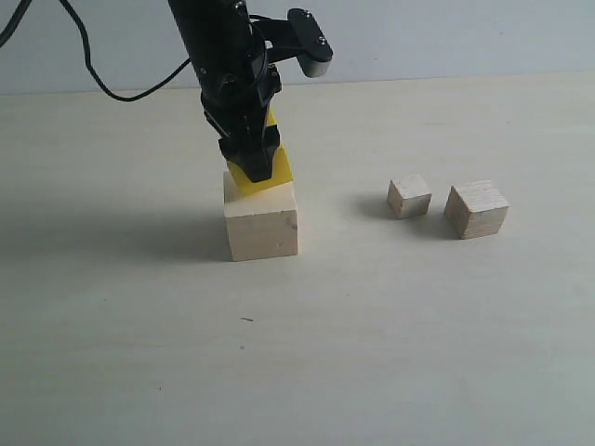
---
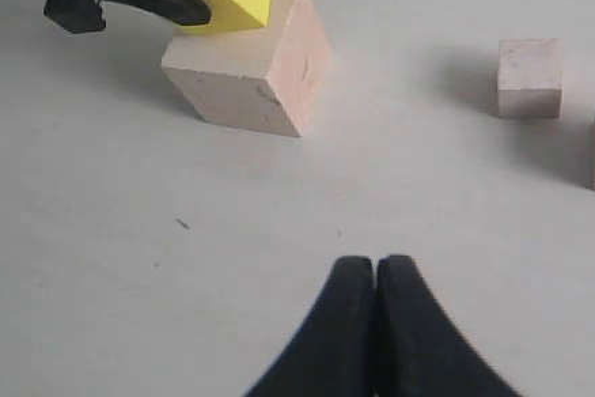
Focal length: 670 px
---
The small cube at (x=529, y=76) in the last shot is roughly 40 millimetres across.
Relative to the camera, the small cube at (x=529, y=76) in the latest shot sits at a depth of 433 millimetres.
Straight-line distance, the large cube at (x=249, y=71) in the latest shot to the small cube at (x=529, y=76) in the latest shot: 180 millimetres.
